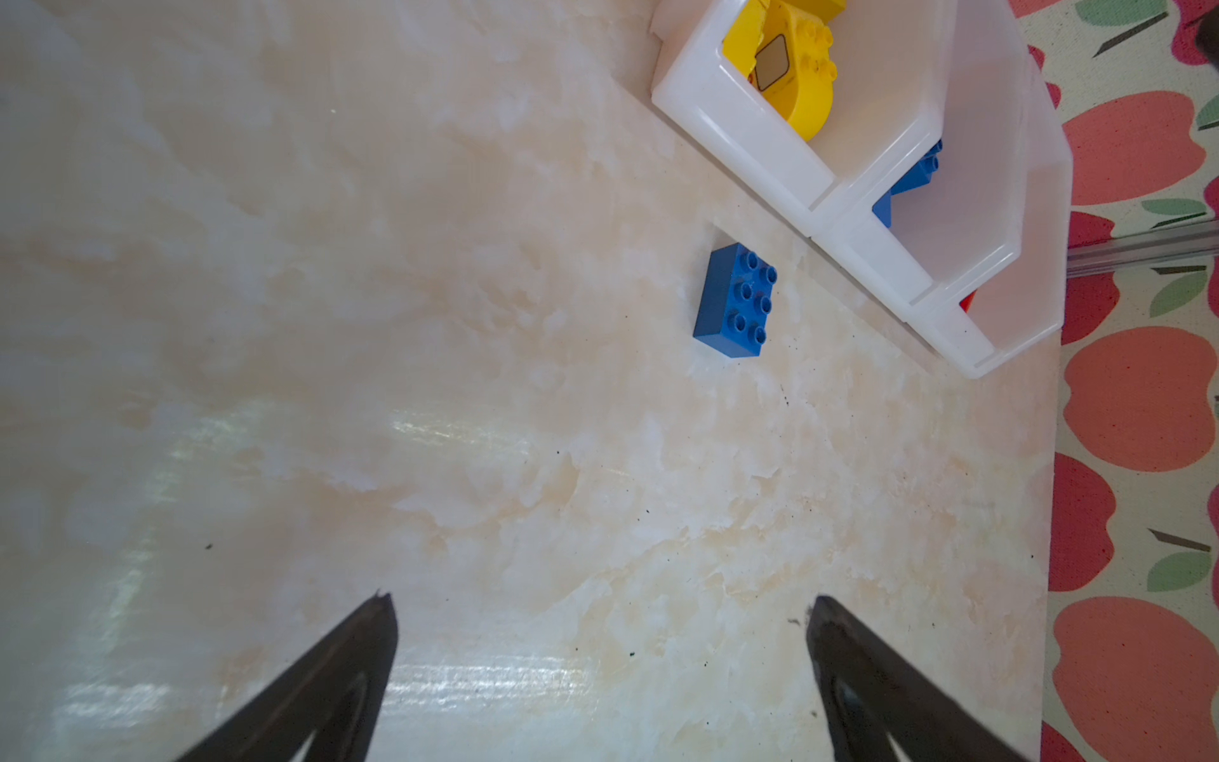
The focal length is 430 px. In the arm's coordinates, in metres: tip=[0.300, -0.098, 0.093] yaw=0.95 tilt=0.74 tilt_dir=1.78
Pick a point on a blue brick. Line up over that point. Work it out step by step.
Blue brick: pixel (734, 308)
Going straight down, the gripper lands at: (482, 524)
Error right in the picture ≈ 0.122 m
Error up in the picture ≈ 0.087 m
Picture right, in the arm's axes = (cos(yaw), sin(yaw)) = (cos(0.95), sin(0.95)) = (0.582, 0.813)
Picture up, in the arm's axes = (-sin(yaw), cos(yaw)) = (-0.813, 0.582)
Move = error right × picture right + error up × picture up = 0.122 × (0.582, 0.813) + 0.087 × (-0.813, 0.582) = (0.000, 0.150) m
Target = tip + move = (0.300, -0.098) + (0.000, 0.150) = (0.300, 0.052) m
Distance to move = √(0.000² + 0.150²) = 0.150 m
Lined up to begin with (within 0.02 m)? 0.150 ≥ 0.02, so no
